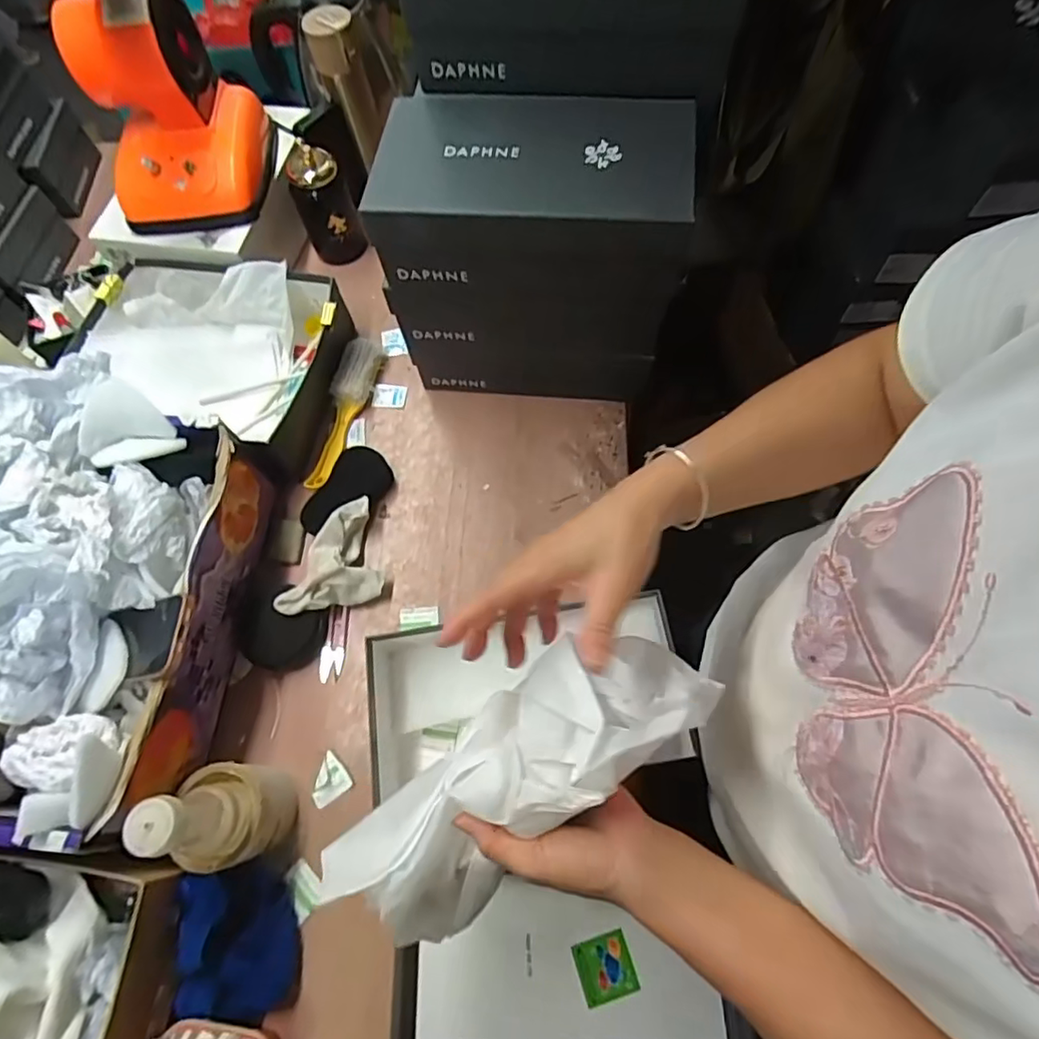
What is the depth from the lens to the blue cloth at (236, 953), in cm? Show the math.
Edge pixels: (254, 859), (253, 1027)
Real size parallel to the image plane ≈ 15.2 cm
Size in pixels = √((254 - 253)² + (1027 - 859)²) = 168 px
Focal length ≈ 590 px
Depth = focal length × real size / size in pixels = 590 × 15.2 / 168 = 53.4 cm
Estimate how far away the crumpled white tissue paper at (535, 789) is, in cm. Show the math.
Edge pixels: (372, 907), (669, 650)
Real size parallel to the image plane ≈ 25.4 cm
Size in pixels = √((669 - 372)² + (907 - 650)²) = 393 px
Depth = focal length × real size / size in pixels = 590 × 25.4 / 393 = 38.1 cm
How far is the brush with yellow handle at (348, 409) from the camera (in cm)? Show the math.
Edge pixels: (371, 339), (312, 490)
Real size parallel to the image plane ≈ 21.0 cm
Size in pixels = √((371 - 312)² + (490 - 339)²) = 162 px
Depth = focal length × real size / size in pixels = 590 × 21.0 / 162 = 76.5 cm
